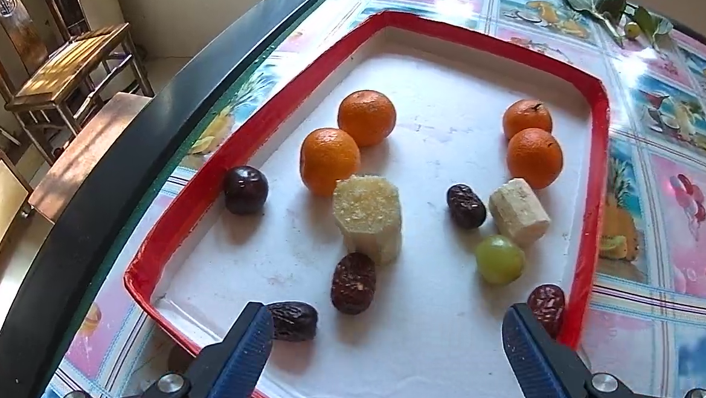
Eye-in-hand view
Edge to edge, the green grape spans 23 millimetres.
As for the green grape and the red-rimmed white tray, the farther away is the red-rimmed white tray.
